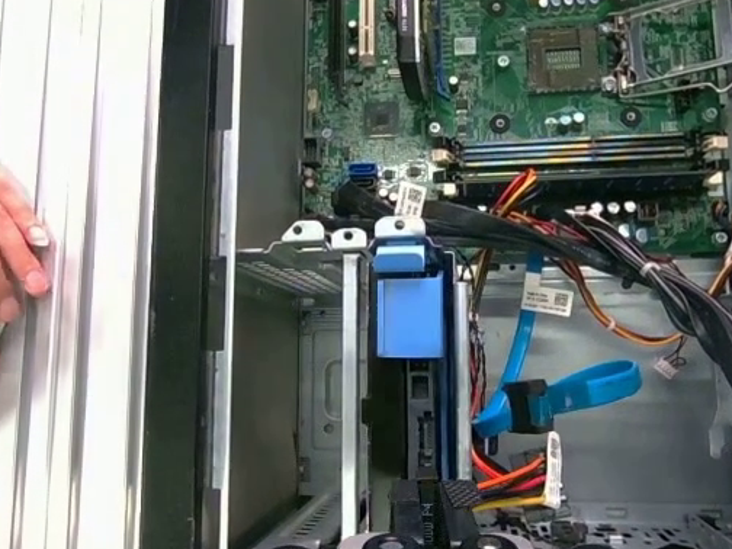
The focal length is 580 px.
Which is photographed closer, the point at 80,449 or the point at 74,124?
the point at 80,449

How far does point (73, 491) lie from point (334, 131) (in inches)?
11.26

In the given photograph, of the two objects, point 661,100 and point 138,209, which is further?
point 138,209

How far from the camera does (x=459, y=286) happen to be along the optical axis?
203 millimetres

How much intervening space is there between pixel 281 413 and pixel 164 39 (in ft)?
0.619

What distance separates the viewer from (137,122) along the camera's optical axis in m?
0.407

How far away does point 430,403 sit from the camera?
189mm

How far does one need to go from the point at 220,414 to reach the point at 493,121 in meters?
0.238

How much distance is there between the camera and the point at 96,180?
407 millimetres

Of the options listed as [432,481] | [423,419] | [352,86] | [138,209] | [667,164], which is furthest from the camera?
[138,209]

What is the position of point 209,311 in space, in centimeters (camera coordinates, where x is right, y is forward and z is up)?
(-5.2, 19.3, -1.2)

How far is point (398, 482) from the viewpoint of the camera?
0.528 feet

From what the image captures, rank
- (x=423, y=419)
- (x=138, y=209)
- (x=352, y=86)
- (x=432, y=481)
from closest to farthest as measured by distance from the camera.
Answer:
(x=432, y=481)
(x=423, y=419)
(x=352, y=86)
(x=138, y=209)

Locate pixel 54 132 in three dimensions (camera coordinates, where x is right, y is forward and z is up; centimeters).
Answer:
(-22.0, 41.8, 10.0)

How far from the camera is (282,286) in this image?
0.302m

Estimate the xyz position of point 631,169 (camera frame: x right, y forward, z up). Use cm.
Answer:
(14.0, 29.8, 5.6)

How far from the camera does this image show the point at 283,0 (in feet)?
1.065

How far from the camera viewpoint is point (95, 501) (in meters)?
0.373

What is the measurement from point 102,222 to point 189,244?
0.242 metres

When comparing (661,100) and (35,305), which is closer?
(661,100)

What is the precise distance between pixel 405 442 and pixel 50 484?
30.2cm

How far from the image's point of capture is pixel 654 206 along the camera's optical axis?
12.32 inches

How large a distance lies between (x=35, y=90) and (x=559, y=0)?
0.365 m
